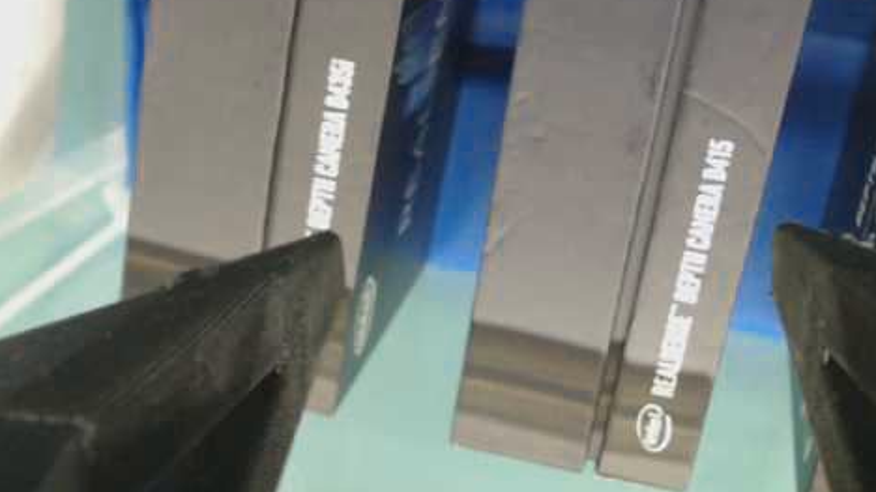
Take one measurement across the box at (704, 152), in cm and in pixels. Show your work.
Actual size ≈ 2.1 cm
Opposite edges: (667, 144), (767, 166)
Apparent size = √((767 − 667)² + (166 − 144)²) = 102 px
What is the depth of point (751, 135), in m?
0.243
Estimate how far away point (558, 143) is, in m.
0.249
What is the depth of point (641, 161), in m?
0.248
